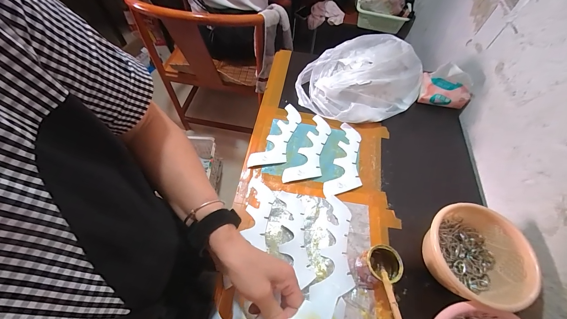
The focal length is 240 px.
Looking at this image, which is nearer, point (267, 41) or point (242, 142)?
point (267, 41)

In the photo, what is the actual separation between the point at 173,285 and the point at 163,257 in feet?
0.268

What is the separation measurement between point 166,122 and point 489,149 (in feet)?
2.335

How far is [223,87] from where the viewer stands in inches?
45.52

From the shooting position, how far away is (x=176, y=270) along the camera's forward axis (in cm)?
28.9

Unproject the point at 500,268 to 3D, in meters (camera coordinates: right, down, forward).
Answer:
(0.414, 0.208, 0.460)

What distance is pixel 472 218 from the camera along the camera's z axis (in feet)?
1.572

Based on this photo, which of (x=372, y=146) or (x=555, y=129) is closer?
(x=555, y=129)

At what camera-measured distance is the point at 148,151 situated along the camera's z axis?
297 millimetres

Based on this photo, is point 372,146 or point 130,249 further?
point 372,146

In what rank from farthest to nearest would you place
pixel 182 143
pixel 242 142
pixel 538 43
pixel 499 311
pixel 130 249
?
1. pixel 242 142
2. pixel 538 43
3. pixel 499 311
4. pixel 182 143
5. pixel 130 249

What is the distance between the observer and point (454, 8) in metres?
0.881

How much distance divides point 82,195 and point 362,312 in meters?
0.475

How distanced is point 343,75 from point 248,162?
0.344m

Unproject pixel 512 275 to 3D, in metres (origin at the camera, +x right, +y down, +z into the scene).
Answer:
(0.414, 0.210, 0.435)

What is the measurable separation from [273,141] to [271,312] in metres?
0.422

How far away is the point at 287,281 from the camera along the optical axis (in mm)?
276

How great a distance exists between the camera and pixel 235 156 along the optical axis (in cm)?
140.3

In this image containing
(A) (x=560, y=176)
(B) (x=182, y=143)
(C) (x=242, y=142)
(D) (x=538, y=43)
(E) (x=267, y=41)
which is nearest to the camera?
(B) (x=182, y=143)

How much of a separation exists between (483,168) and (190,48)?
1013 mm

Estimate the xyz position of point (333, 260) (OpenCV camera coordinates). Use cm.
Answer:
(10.0, 20.4, 48.5)

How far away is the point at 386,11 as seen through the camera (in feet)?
4.039

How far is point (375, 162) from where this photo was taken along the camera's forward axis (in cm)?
60.9
